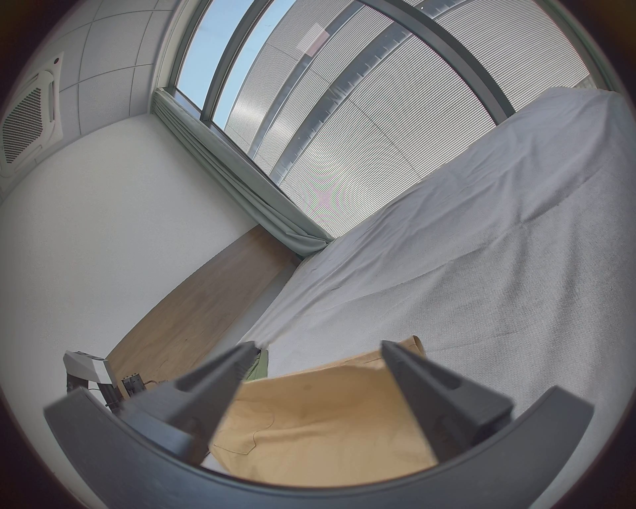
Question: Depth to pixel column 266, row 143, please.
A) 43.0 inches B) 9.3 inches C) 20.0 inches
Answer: A)

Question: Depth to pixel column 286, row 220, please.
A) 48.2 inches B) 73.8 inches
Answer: A)

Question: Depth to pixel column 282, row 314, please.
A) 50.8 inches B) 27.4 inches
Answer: B)

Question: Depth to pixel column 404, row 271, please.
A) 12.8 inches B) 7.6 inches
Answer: A)

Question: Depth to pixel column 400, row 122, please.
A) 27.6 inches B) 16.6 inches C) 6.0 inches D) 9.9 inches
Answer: A)

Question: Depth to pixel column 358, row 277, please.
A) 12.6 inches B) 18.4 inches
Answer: B)

